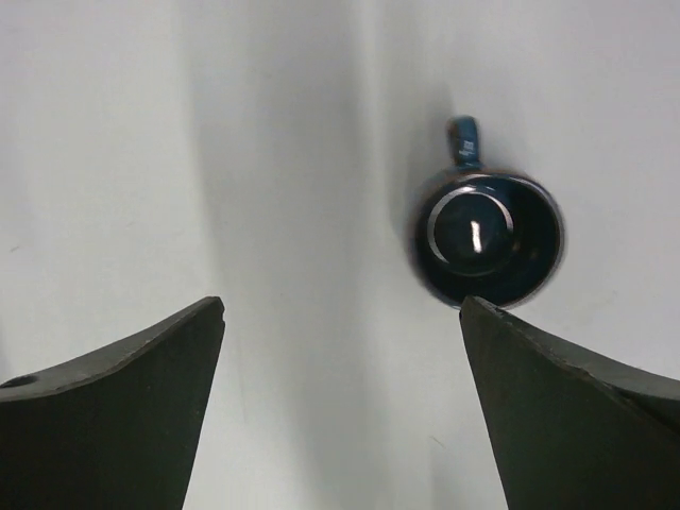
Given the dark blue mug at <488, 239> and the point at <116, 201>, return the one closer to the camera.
The dark blue mug at <488, 239>

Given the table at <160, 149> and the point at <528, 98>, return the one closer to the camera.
The point at <528, 98>

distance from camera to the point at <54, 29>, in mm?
Around 290 mm

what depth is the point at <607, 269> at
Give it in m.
Around 0.262 m

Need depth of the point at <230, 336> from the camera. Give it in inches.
Around 12.2 in

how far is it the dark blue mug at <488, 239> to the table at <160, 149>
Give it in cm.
Around 23.2 cm

